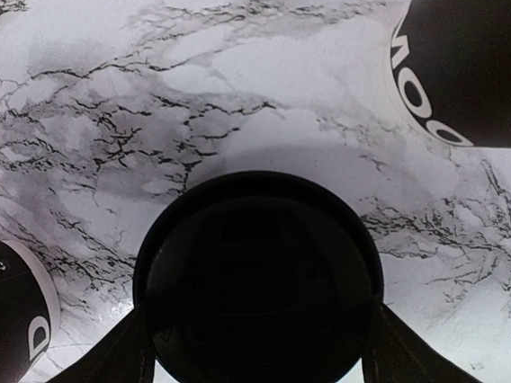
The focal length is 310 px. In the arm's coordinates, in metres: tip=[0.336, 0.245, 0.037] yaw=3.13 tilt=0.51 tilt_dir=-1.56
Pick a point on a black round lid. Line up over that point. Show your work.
Black round lid: pixel (259, 274)
Where the gripper would land: (258, 322)
Error right in the picture ≈ 0.000 m
Error up in the picture ≈ 0.019 m
Picture right, in the arm's axes = (cos(yaw), sin(yaw)) = (cos(3.13), sin(3.13)) = (-1.000, 0.012)
Picture up, in the arm's axes = (-sin(yaw), cos(yaw)) = (-0.012, -1.000)
Move = error right × picture right + error up × picture up = 0.000 × (-1.000, 0.012) + 0.019 × (-0.012, -1.000) = (0.000, -0.019) m
New position = tip + move = (0.336, 0.245) + (0.000, -0.019) = (0.336, 0.226) m
Distance to move = √(0.000² + (-0.019)²) = 0.019 m
Lined up already (within 0.02 m)? 0.019 < 0.02, so yes
